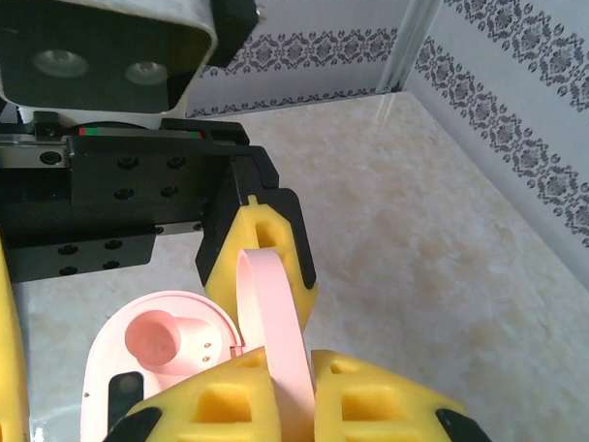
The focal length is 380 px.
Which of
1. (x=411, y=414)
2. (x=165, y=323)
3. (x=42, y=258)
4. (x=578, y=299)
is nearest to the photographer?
(x=411, y=414)

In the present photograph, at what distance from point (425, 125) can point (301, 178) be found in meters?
0.303

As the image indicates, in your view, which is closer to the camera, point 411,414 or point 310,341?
point 411,414

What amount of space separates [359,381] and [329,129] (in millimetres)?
643

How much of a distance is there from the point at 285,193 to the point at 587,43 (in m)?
0.574

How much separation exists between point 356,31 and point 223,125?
663 mm

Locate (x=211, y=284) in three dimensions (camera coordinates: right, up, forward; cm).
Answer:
(-3.5, -2.7, 16.2)

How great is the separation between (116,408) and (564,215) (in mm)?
663

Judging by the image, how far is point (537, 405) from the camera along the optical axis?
43.6 centimetres

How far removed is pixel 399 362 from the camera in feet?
1.456

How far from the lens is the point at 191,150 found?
135 mm

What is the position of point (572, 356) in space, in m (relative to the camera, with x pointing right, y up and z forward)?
(0.358, -0.174, 0.480)

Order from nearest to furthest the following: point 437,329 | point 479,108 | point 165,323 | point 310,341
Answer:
point 165,323, point 310,341, point 437,329, point 479,108

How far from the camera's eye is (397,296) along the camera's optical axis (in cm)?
49.7

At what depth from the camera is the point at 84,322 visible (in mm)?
419

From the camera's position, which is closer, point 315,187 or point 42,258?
point 42,258

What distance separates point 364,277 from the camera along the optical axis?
1.664 feet

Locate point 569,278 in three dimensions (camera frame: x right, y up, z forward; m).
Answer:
(0.409, -0.086, 0.556)

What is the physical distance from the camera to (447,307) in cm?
49.8

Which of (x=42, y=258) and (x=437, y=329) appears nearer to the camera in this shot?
(x=42, y=258)

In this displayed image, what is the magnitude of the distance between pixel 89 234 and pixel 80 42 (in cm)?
8.3

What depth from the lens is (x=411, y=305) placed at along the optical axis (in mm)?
492

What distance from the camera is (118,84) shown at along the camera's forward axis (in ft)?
0.311
